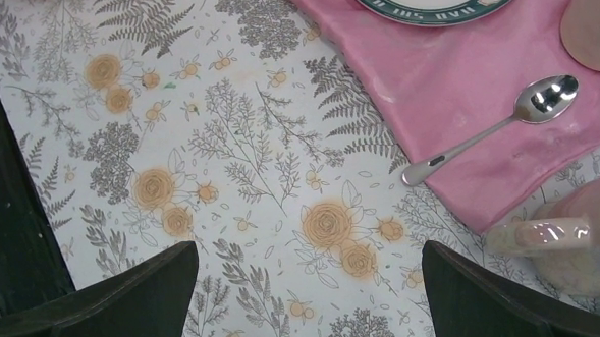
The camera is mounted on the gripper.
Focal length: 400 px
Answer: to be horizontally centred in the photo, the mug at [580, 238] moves left.
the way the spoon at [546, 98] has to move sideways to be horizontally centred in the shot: left.
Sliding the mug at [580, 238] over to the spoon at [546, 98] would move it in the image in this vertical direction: up.
